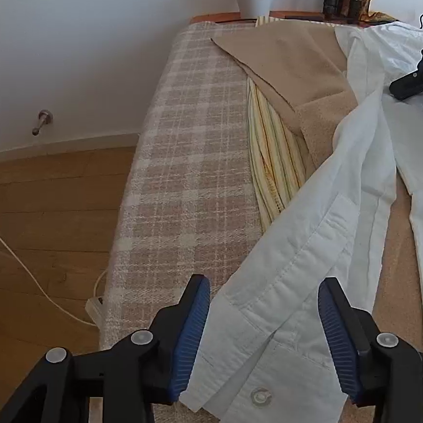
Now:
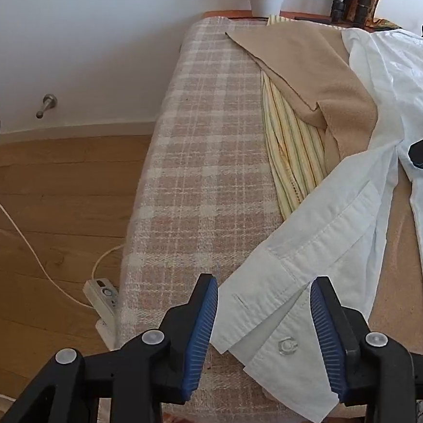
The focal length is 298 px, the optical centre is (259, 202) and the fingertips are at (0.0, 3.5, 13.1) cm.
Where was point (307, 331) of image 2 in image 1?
[280, 380]
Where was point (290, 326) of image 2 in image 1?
[261, 377]
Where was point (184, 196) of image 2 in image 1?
[162, 225]
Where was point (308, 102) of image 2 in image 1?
[297, 109]
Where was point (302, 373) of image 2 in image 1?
out of view
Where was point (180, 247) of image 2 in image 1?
[159, 281]
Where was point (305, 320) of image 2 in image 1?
[276, 370]
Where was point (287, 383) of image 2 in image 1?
out of view
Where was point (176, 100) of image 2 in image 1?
[157, 117]
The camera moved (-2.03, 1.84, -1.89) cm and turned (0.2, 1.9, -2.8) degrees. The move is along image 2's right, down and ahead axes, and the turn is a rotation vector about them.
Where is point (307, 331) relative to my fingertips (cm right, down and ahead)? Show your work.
In image 1: (280, 380)
Lens distortion: too large to triangulate
Estimated depth ~ 15.1 cm
Right of the camera ~ 2.7 cm
Down from the camera ~ 7.1 cm
From the fingertips = (right, down, depth) - fingertips = (2.7, 7.1, 15.1) - (0.0, 3.5, 13.1) = (2.7, 3.6, 2.0) cm
If I closed now, would that point be between the fingertips? no
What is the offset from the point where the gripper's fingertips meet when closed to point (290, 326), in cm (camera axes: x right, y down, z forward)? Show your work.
In image 1: (261, 377)
Lens distortion: too large to triangulate
Estimated depth ~ 15.4 cm
Right of the camera ~ 1.7 cm
Down from the camera ~ 6.8 cm
From the fingertips = (right, down, depth) - fingertips = (1.7, 6.8, 15.4) - (0.0, 3.5, 13.1) = (1.7, 3.3, 2.3) cm
If I closed now, would that point be between the fingertips? no
